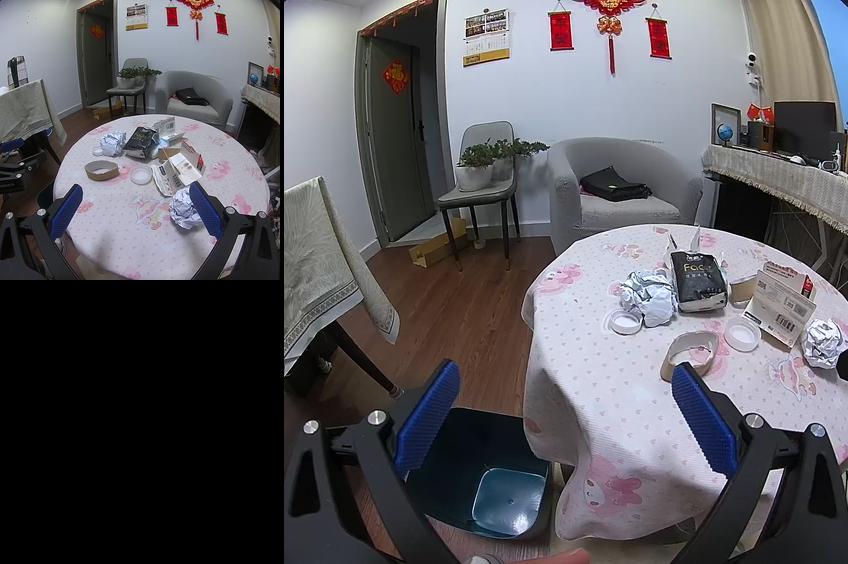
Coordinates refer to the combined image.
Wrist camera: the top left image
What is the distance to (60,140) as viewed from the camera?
0.705 metres

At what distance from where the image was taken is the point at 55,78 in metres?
1.613

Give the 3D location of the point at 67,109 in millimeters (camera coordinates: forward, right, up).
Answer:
(2048, -1270, 547)

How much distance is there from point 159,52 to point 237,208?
1.767 meters

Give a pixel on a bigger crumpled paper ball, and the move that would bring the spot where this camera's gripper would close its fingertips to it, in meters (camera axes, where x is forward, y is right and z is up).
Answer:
(112, 142), offset (0.149, -0.055, 0.036)

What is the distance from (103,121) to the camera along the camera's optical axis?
5.742 ft

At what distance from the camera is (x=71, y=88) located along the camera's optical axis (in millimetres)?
1995

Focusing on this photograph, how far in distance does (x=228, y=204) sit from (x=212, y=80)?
4.703 feet

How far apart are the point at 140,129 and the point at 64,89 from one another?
7.157ft

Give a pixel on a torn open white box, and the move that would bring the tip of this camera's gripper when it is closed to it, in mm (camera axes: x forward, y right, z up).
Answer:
(181,170), offset (84, 74, -10)

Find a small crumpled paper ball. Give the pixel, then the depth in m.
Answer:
(184, 211), 0.139 m

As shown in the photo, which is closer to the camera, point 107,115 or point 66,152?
point 66,152

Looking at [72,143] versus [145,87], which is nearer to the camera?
[72,143]

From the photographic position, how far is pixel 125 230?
0.475 feet

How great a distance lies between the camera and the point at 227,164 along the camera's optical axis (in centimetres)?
25.0

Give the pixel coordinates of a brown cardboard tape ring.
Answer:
(101,170)

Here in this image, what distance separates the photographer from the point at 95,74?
2361mm

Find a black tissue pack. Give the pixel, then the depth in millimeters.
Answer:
(141, 141), 268 millimeters

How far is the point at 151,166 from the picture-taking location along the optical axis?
242 millimetres

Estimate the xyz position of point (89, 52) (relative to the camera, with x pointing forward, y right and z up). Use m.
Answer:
(2.006, -0.936, 1.692)

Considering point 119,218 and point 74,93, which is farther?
point 74,93

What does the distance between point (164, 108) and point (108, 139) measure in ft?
2.992
